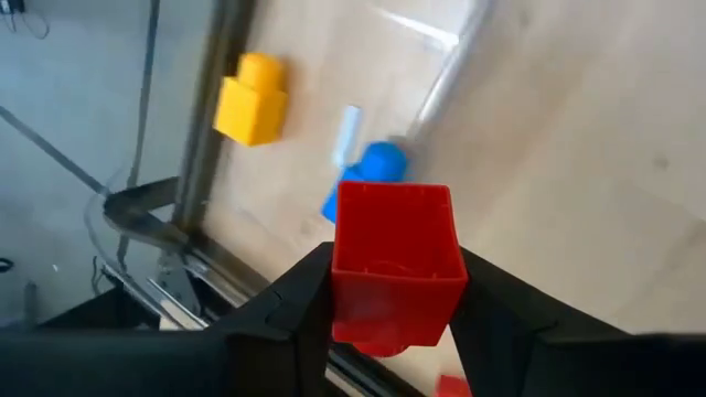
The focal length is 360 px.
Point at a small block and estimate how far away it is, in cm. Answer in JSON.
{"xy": [394, 265], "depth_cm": 8.7}
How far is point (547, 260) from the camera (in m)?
0.21
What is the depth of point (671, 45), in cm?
16.3
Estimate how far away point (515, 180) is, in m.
0.21
